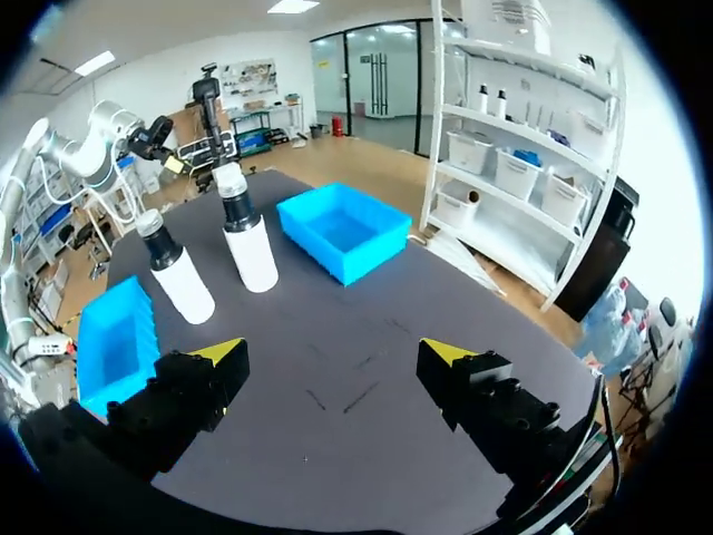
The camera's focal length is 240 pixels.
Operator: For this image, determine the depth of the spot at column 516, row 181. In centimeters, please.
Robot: 100
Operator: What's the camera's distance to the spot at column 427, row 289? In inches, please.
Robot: 15
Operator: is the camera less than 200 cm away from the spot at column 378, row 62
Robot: no
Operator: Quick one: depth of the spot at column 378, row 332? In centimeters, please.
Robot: 33
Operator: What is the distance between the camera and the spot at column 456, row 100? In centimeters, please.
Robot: 223
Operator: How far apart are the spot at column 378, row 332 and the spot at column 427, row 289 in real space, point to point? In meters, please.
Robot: 0.12
